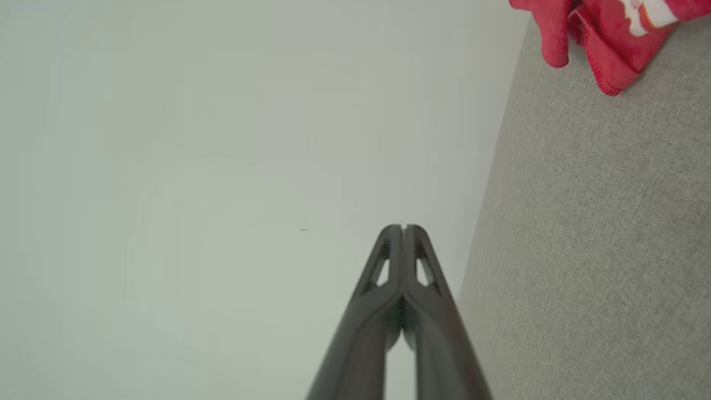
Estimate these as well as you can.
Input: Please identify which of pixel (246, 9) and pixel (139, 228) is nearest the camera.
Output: Pixel (246, 9)
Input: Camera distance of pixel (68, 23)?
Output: 49.4cm
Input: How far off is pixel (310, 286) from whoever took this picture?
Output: 60.7cm
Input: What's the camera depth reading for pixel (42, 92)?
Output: 52.8cm
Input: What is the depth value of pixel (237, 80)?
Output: 50.3cm
